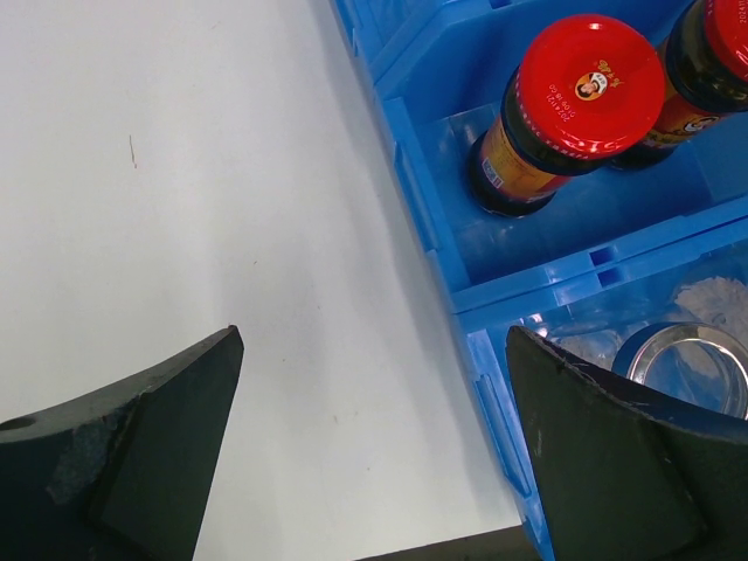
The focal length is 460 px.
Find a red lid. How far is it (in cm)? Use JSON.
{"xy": [590, 78], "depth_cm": 20.4}
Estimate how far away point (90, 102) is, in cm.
33.7
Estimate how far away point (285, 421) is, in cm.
31.6
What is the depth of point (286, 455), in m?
0.314
